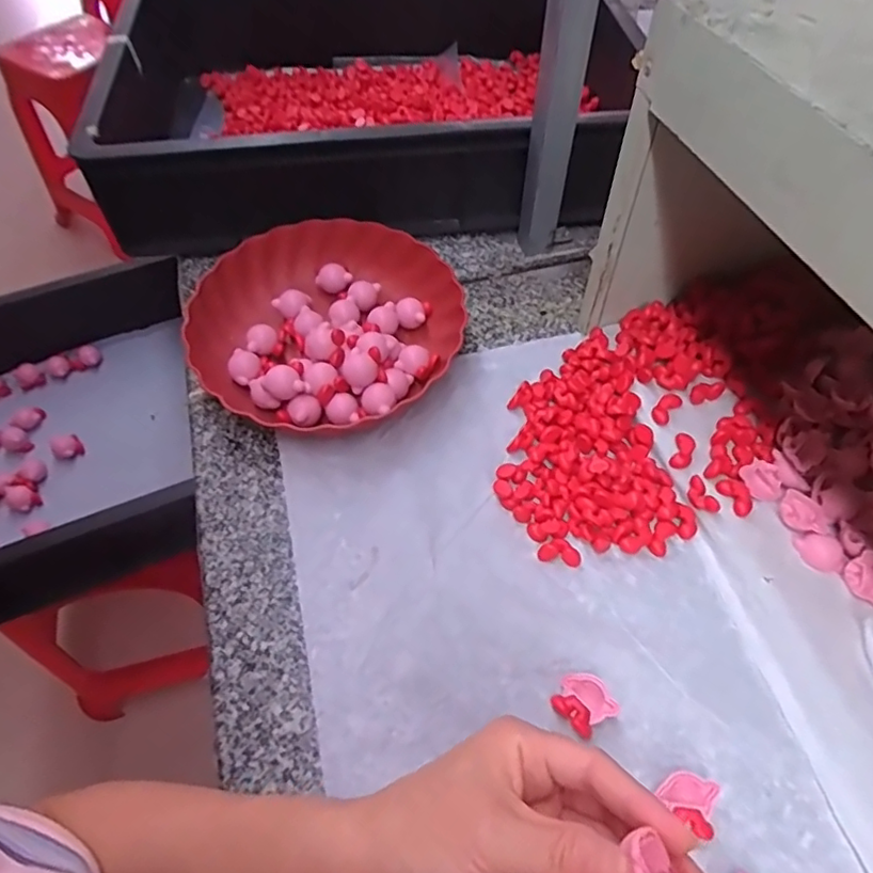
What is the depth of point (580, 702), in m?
0.39
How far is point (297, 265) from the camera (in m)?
0.53
